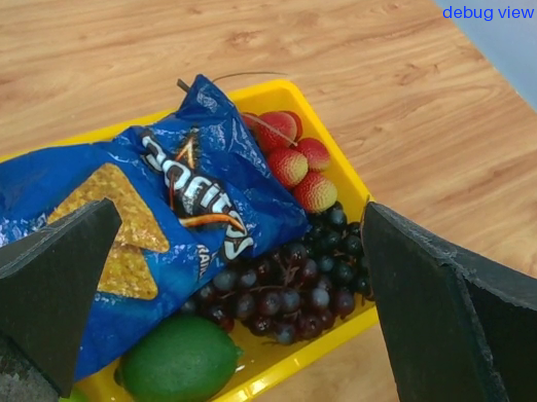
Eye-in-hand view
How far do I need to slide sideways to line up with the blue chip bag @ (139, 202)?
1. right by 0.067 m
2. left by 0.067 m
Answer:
2
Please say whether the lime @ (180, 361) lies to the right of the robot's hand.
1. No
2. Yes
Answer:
1
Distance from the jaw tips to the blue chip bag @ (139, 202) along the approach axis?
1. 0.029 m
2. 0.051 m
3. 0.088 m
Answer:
3
